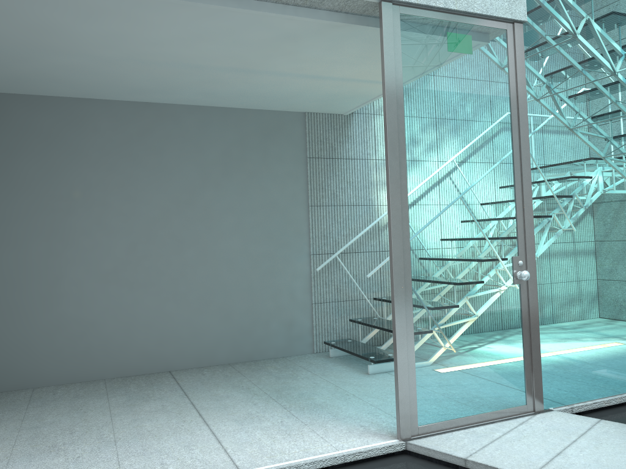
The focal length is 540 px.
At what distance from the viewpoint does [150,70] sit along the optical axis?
3.32 meters

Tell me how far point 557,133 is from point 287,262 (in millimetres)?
2274

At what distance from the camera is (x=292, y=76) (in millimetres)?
3546

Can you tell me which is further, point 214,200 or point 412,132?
point 214,200

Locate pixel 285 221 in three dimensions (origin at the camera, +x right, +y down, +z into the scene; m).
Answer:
(-0.23, 0.05, 4.42)

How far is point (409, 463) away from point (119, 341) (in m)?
2.36

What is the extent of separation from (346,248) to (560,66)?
88.3 inches

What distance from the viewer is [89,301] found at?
3.81 meters

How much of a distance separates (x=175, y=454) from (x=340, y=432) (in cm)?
77

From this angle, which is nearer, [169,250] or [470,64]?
[470,64]

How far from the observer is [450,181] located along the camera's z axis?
2657mm

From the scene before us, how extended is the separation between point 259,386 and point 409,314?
4.60 feet

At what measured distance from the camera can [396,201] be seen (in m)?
2.52

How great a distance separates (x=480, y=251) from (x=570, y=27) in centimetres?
141

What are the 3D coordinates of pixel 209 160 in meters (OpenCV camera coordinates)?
(-0.80, -0.43, 4.20)

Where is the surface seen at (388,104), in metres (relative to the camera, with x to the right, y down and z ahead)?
(0.35, -0.52, 2.53)

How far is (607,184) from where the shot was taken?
308cm

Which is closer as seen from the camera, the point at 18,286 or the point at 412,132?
the point at 412,132

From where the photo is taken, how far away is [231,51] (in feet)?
9.99

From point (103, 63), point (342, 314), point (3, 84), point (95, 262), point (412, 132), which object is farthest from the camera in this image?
point (342, 314)

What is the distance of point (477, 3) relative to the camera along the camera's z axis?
2752 mm

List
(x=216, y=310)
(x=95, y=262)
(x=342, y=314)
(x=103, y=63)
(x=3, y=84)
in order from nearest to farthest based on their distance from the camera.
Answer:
(x=103, y=63)
(x=3, y=84)
(x=95, y=262)
(x=216, y=310)
(x=342, y=314)

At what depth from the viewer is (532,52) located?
2.91m
